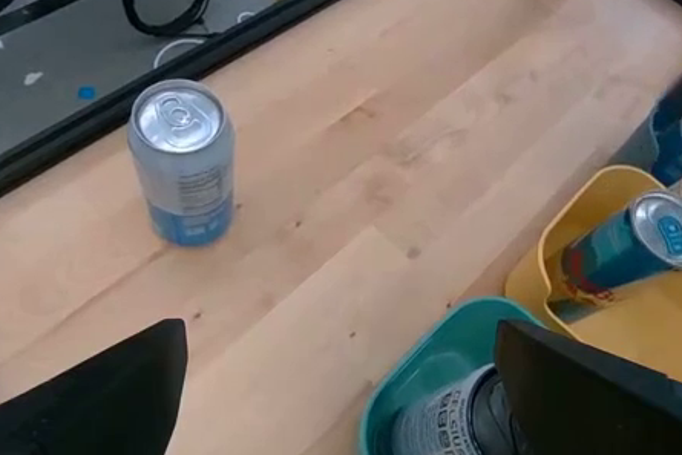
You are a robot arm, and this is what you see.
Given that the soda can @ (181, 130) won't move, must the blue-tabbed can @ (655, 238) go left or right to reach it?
left

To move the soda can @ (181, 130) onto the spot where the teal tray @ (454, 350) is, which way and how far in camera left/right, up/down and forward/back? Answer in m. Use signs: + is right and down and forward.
0.184, 0.143, 0.081

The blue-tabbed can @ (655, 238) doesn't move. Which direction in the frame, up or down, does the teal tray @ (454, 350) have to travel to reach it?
up

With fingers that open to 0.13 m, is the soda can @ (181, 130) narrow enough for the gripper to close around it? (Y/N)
Y

